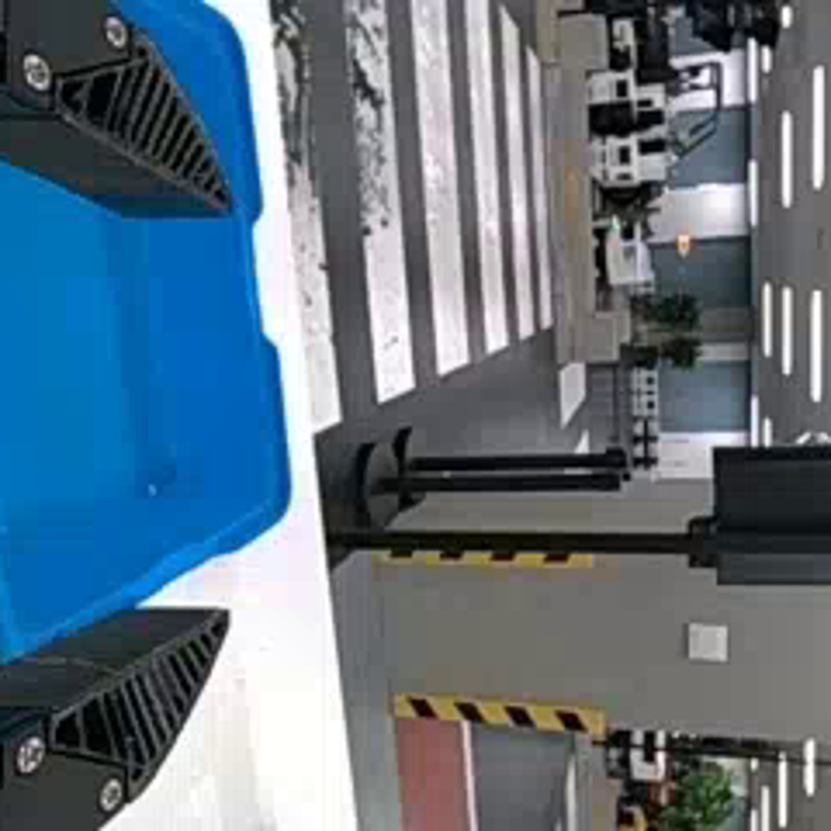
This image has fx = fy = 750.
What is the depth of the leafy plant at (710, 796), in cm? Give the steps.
True span ≈ 67.2 cm
Edges: (676, 796), (732, 796)
Apparent span = 732 - 676 = 56 px
Depth = focal length × true span / apparent span = 750 × 67.2 / 56 = 900.0 cm
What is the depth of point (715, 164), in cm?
1088.0
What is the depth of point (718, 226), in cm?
1106.1
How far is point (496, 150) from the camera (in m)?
4.68
